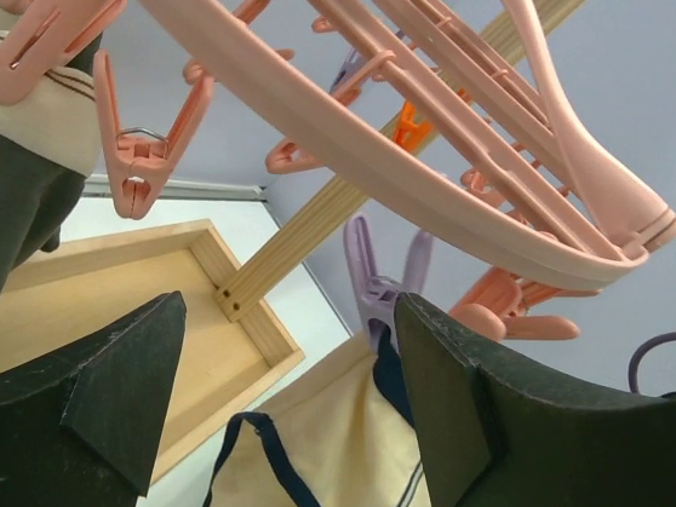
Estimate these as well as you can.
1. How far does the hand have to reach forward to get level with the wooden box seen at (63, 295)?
0.185 m
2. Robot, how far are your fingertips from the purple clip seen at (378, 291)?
0.040 m
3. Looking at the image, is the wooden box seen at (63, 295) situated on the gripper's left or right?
left
